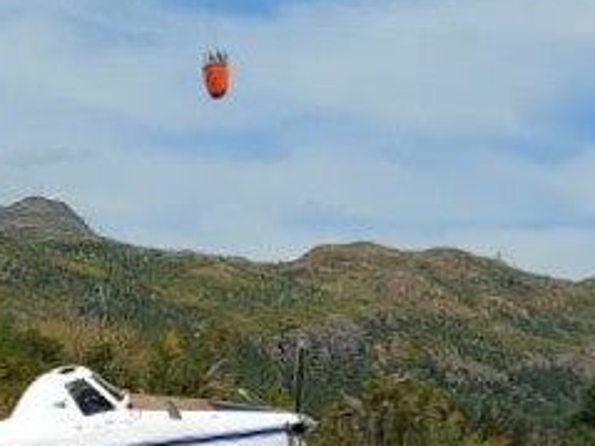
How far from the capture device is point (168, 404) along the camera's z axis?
27615 mm

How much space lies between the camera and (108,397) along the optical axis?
2697 centimetres

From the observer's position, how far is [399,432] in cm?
8013

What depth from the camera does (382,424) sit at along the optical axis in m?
80.0

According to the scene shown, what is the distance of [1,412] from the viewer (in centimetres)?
7596

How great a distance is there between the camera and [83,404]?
26.7m

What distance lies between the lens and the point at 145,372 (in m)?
78.9

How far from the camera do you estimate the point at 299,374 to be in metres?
33.4

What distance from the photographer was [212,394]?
74.6m
